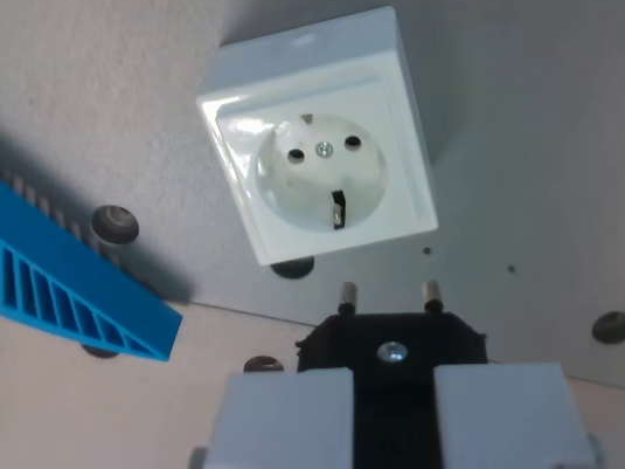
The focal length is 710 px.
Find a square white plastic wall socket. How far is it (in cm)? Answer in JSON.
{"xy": [310, 109], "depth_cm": 20.1}
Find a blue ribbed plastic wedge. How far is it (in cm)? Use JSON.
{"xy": [61, 290], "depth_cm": 26.2}
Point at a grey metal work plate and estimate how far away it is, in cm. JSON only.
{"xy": [575, 36], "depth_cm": 24.2}
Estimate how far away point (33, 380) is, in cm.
32.3
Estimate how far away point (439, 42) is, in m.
0.243
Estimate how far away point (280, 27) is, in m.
0.240
